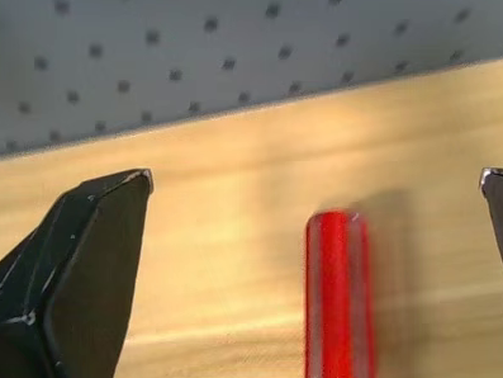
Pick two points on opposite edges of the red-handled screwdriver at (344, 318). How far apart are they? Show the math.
Real size ≈ 2.4 cm
Endpoints: (306, 320), (373, 317)
Apparent size = √((373 − 306)² + (320 − 317)²) = 67 px
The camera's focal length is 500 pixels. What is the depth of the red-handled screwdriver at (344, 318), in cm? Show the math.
Depth = focal length × real size ÷ apparent size = 500 × 2.4 ÷ 67 = 17.9 cm
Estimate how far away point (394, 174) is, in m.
0.20
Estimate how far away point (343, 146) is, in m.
0.22
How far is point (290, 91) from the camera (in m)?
0.22
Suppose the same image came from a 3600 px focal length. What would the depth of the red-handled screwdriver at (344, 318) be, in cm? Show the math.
Depth = focal length × real size ÷ apparent size = 3600 × 2.4 ÷ 67 = 129.0 cm
